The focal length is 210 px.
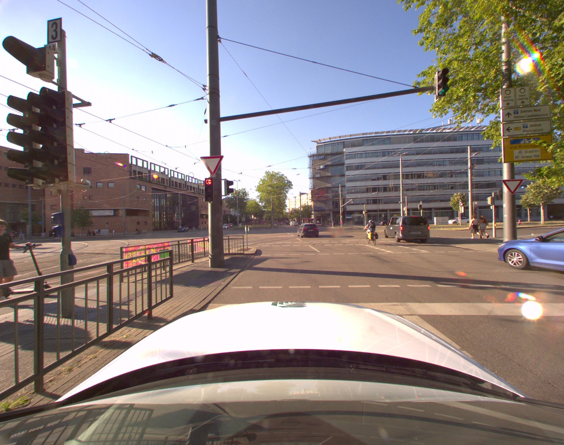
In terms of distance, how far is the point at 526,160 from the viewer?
9989 millimetres

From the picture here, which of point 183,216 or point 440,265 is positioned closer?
point 440,265

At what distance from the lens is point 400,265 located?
7.29m

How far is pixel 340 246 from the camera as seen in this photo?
43.5ft

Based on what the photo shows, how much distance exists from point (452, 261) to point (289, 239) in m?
13.3

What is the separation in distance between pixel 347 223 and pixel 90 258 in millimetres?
58507

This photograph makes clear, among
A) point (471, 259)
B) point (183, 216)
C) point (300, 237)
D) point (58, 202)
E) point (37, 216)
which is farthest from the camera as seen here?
point (183, 216)

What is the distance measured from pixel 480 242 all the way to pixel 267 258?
13.7 meters

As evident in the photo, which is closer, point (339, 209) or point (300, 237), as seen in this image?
point (300, 237)

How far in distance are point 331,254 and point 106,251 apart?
15.3 meters

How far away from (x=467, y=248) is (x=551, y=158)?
717cm

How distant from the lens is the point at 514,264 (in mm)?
6645

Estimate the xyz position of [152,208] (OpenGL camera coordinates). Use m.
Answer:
(-39.01, 3.64, -61.76)

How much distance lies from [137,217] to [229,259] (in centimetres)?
5970

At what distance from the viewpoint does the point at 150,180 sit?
60.9m

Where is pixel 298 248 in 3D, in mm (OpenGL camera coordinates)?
(736, -1566, -12113)

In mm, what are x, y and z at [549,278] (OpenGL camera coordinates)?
(6830, -1456, -5466)

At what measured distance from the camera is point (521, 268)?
6482 mm

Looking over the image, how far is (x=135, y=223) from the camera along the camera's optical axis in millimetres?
55198

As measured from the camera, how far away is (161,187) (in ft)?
213

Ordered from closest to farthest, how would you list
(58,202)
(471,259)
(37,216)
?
(471,259), (37,216), (58,202)

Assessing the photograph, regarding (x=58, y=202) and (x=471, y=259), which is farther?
(x=58, y=202)

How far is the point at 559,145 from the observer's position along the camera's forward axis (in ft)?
29.4
